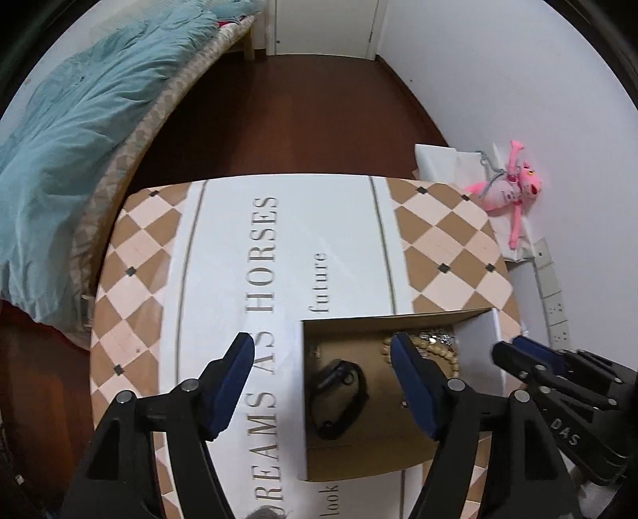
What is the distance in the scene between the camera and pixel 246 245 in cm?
26.3

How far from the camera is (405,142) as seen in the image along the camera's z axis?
1.06m

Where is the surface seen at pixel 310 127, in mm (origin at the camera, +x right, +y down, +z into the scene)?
(-49, -680, 1026)

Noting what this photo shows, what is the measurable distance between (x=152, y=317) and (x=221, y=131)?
1091 millimetres

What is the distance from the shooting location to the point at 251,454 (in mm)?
180

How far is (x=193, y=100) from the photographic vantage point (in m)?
1.10

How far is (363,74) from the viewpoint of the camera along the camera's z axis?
1380 mm

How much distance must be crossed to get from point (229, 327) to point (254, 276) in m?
0.06

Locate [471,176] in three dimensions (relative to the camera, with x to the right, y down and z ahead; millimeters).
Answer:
(529, -332, 694)

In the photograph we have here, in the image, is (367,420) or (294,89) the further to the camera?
(294,89)

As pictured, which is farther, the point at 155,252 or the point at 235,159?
the point at 235,159

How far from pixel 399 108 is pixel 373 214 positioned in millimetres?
1363

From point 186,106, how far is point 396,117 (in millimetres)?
1260

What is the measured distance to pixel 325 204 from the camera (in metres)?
0.29

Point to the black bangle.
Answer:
(339,399)

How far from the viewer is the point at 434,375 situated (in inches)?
3.20

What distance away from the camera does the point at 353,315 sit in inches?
9.58
